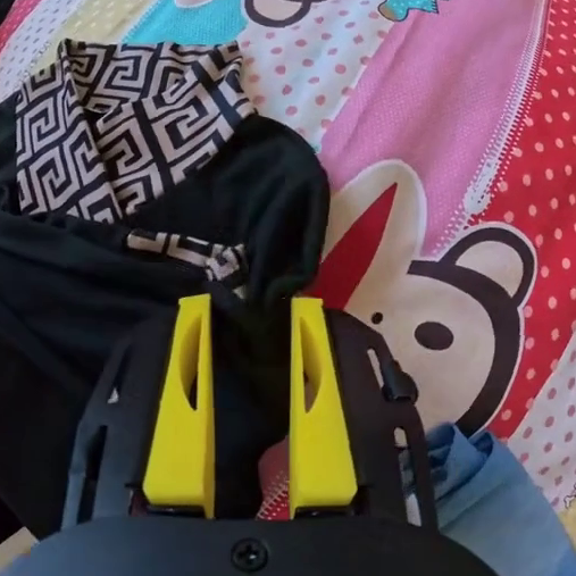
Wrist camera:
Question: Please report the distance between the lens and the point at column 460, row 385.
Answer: The point at column 460, row 385 sits about 17.1 centimeters away.

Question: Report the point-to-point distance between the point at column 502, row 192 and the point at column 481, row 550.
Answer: About 23.3 centimeters.

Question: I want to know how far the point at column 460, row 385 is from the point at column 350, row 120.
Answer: Estimated: 17.6 centimeters.

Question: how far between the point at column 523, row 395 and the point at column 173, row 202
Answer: Best guess: 25.7 centimeters.

